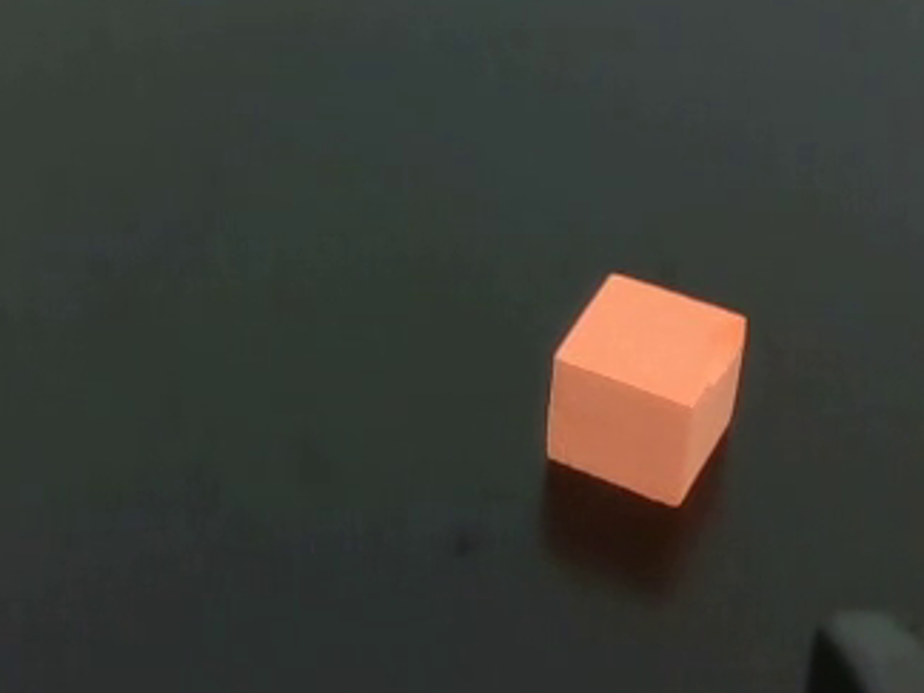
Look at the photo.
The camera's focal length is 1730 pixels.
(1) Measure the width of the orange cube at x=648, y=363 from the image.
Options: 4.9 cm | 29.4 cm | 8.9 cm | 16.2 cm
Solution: 4.9 cm
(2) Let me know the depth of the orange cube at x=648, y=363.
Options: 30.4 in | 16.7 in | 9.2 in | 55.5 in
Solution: 16.7 in
